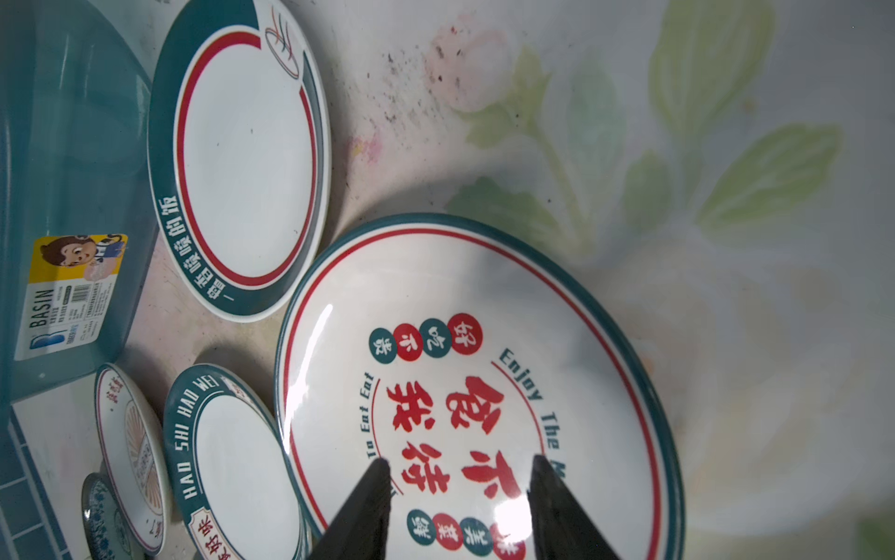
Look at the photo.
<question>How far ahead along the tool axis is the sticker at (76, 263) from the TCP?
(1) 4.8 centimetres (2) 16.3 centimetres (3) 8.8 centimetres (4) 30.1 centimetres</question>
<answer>(2)</answer>
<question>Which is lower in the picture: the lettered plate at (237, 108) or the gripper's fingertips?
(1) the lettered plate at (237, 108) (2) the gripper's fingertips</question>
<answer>(2)</answer>
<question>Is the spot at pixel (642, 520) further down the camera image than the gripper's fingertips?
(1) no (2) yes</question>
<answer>(2)</answer>
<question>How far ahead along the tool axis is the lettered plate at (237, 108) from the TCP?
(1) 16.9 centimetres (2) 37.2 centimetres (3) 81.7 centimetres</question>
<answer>(1)</answer>
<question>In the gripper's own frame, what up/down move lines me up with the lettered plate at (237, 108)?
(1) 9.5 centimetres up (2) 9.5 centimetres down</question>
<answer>(1)</answer>
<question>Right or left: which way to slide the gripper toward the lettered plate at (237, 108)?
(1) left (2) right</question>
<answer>(1)</answer>
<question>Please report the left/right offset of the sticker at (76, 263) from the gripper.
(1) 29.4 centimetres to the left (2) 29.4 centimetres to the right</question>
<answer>(1)</answer>
